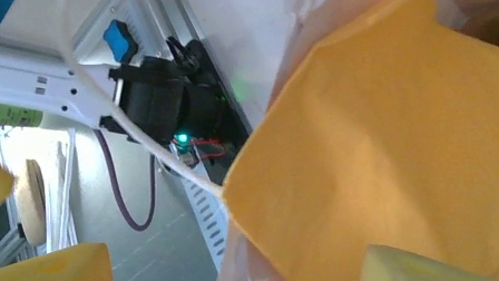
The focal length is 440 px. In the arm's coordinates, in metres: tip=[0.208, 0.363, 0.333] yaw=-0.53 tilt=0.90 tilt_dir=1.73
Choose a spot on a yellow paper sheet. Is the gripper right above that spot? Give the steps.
Yellow paper sheet: pixel (411, 164)
Going straight down, the gripper lands at: (424, 223)
Gap right in the picture: about -0.003 m
Gap up in the picture: about 0.027 m
Picture right, in the arm's axes = (cos(yaw), sin(yaw)) = (cos(-0.53), sin(-0.53)) = (0.863, -0.506)
Picture up, in the arm's axes = (-sin(yaw), cos(yaw)) = (0.506, 0.863)
Move = gap right * picture right + gap up * picture up = -0.003 * (0.863, -0.506) + 0.027 * (0.506, 0.863) = (0.011, 0.025) m
New position = tip + move = (0.208, 0.363) + (0.011, 0.025) = (0.219, 0.388) m
Length of the move = sqrt(0.011^2 + 0.025^2) = 0.027 m
Lined up (within 0.02 m)? 0.027 >= 0.02, so no
